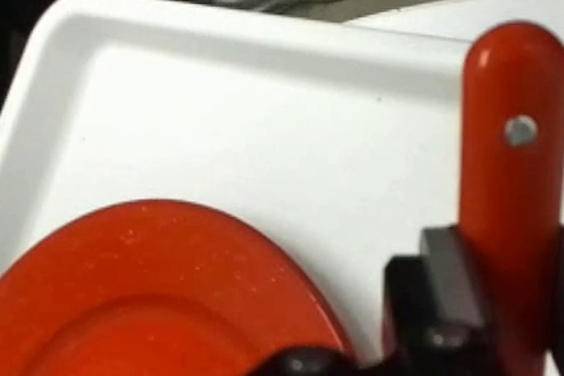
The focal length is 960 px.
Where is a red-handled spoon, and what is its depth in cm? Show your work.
Location: (516, 168)
Edge pixels: (459, 189), (561, 195)
Apparent size = sqrt((561 - 459)^2 + (195 - 189)^2) = 102 px
Physical size: about 1.6 cm
Distance = focal length * physical size / apparent size = 960 * 1.6 / 102 = 15.1 cm
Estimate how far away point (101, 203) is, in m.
0.43
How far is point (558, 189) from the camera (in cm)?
15.7
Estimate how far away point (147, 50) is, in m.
0.43
